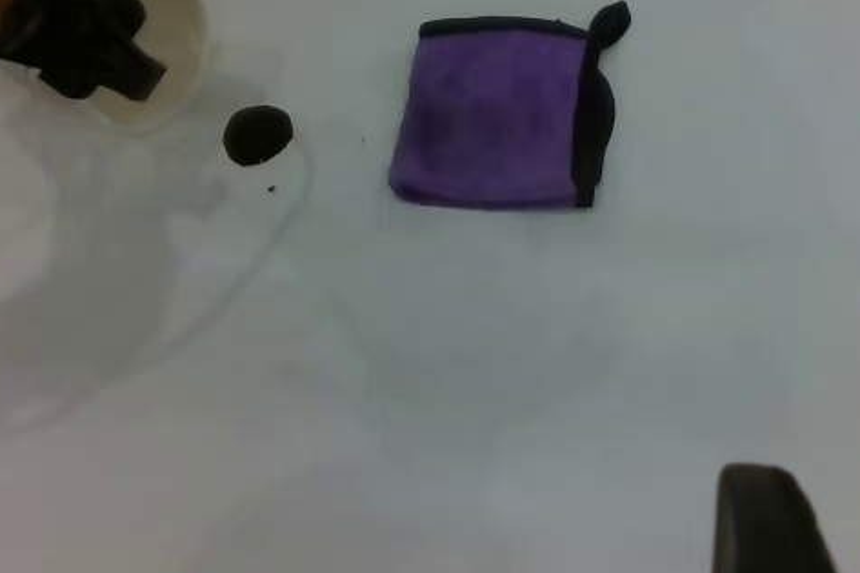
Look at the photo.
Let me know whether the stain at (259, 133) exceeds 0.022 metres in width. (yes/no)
yes
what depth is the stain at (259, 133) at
612 millimetres
